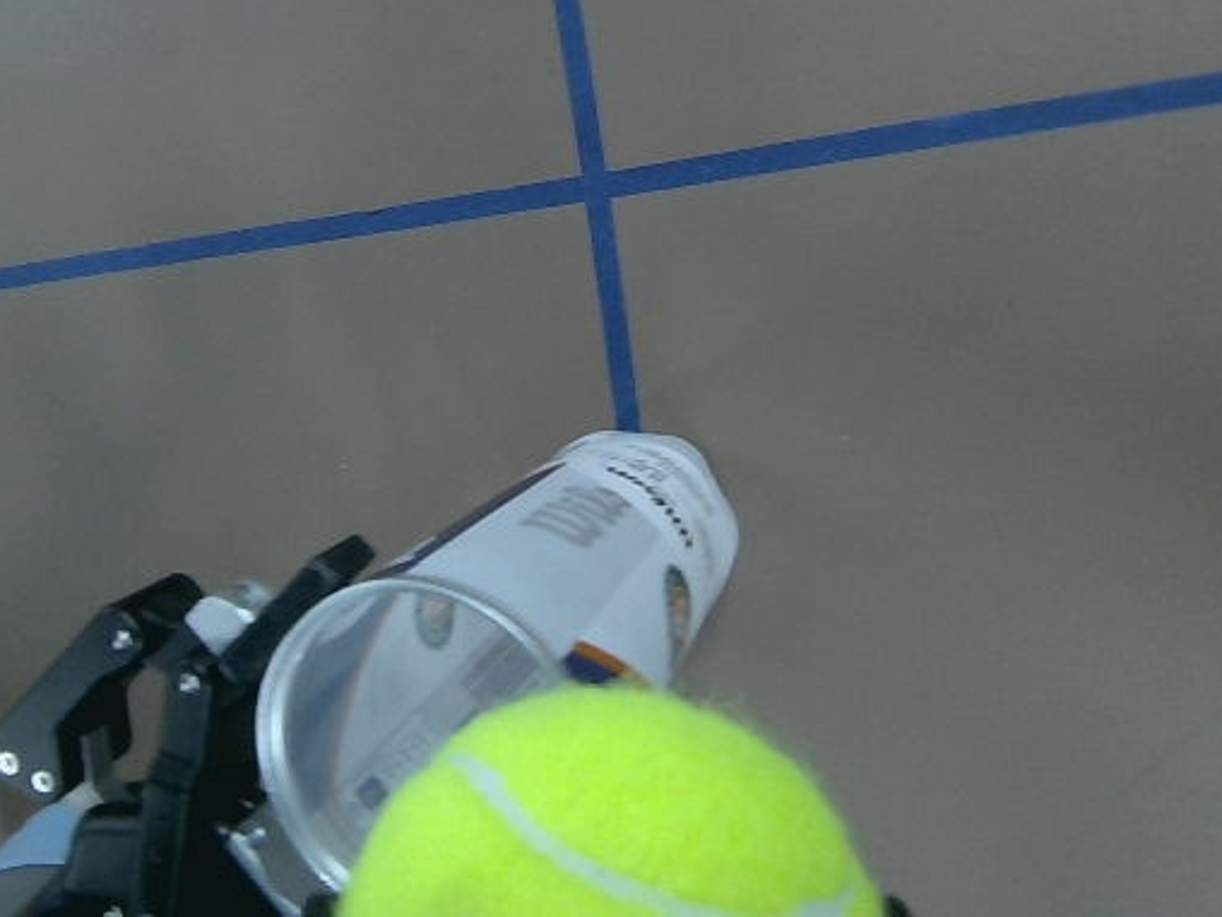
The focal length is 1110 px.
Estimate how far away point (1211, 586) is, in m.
0.363
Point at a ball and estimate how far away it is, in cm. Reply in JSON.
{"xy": [580, 802], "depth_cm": 14.1}
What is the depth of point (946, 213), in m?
0.377
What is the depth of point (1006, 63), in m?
0.365
